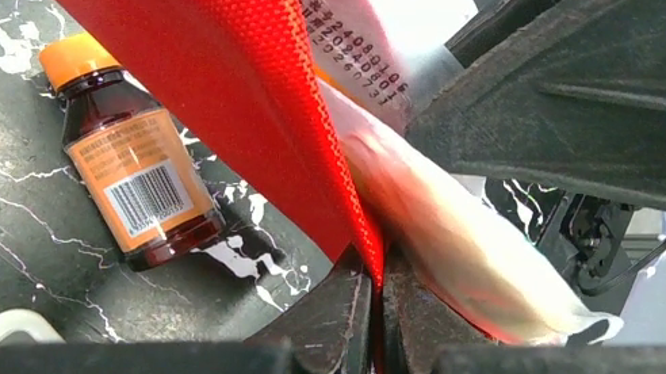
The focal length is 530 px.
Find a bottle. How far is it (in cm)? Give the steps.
Pixel: (125, 148)
Edge pixels: (69, 38), (179, 255)
Span in the image = √((179 − 69)² + (255 − 38)²) = 243 px
Actual span ≈ 9.7 cm
Distance from the camera = focal length × actual span / span in the image = 530 × 9.7 / 243 = 21.2 cm
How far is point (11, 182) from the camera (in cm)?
22.1
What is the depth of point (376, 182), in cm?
10.8
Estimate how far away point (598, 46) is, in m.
0.109
